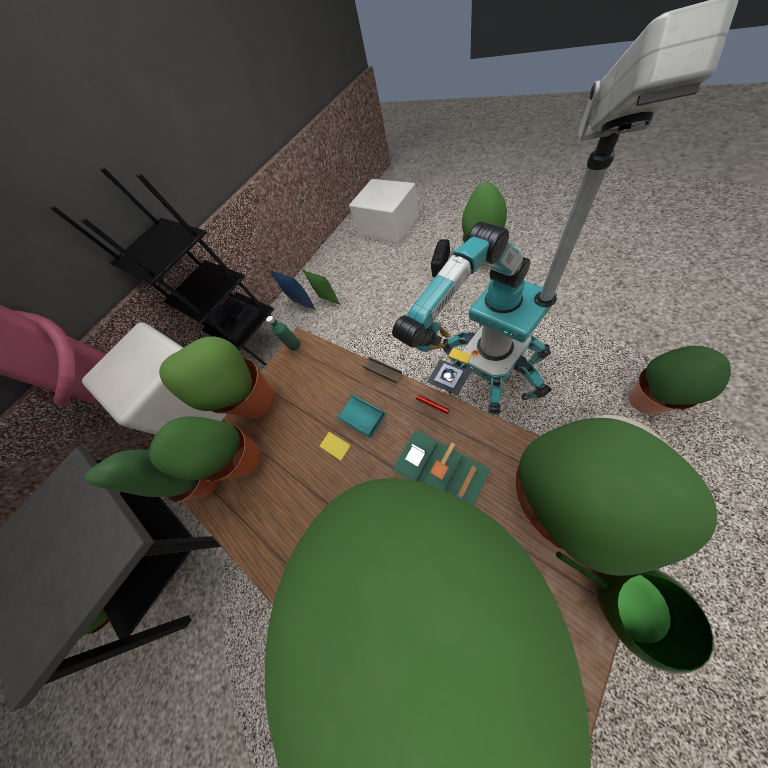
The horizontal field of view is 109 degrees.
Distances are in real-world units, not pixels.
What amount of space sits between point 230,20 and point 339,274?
178.8cm

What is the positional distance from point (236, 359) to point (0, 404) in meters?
2.01

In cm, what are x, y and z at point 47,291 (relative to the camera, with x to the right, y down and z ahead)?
(-209.2, -57.5, 169.0)

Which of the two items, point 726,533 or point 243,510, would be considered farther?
point 726,533

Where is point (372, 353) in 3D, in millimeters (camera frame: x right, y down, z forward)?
(-99, -264, 2351)

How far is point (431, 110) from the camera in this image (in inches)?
156.91

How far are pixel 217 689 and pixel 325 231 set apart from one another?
12.797 ft

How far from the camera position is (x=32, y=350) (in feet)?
5.29

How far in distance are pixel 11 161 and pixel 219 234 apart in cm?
103.7

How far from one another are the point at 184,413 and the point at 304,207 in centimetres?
234.7

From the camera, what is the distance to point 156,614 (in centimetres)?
184.5

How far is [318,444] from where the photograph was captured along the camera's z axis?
3.750 ft

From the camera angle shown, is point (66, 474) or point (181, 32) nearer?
point (66, 474)

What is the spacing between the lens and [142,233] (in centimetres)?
193.9

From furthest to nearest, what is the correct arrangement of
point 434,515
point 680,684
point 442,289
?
point 680,684
point 442,289
point 434,515

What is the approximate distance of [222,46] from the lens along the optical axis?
189.7 centimetres

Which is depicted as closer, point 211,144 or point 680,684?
point 680,684

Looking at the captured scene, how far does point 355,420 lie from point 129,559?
47.68 inches

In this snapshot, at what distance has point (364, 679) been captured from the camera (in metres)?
0.24

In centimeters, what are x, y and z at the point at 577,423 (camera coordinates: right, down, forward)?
(41.2, 8.4, 57.8)

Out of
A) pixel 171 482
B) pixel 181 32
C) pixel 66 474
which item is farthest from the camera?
pixel 181 32

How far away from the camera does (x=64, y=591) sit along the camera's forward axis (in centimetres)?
123.0

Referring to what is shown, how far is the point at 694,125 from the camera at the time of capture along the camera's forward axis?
8.519 ft
